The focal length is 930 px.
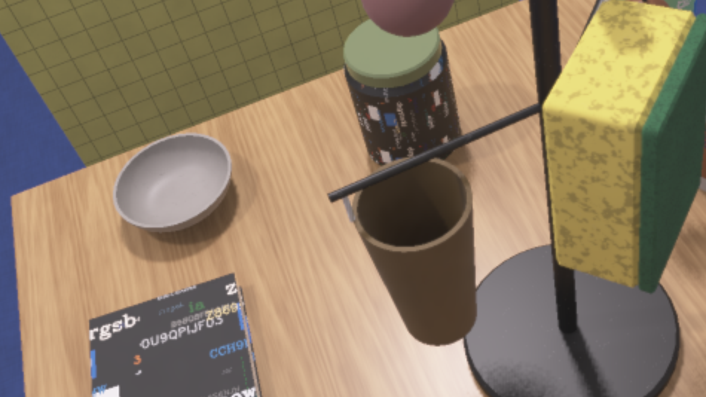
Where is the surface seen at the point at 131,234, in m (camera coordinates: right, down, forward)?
(-0.203, 0.033, 0.851)

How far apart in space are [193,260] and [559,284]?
0.34 metres

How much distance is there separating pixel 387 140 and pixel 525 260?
6.30 inches

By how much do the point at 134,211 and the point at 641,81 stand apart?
2.069 ft

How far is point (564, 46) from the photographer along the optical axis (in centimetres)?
88.8

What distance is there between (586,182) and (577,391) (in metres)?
0.37

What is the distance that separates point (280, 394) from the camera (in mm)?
710

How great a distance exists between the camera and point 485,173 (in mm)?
808

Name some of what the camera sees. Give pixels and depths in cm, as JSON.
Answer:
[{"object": "sponge", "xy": [629, 140], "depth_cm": 28.6}, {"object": "cup", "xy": [430, 269], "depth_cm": 49.6}]

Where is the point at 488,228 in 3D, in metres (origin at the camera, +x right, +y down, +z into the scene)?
(0.112, 0.025, 0.769)

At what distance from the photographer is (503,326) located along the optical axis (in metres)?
0.69

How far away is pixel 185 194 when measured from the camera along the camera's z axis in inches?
34.00

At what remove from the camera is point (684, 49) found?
29.7 centimetres

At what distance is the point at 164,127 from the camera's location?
1.34m

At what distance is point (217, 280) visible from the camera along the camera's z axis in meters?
0.77
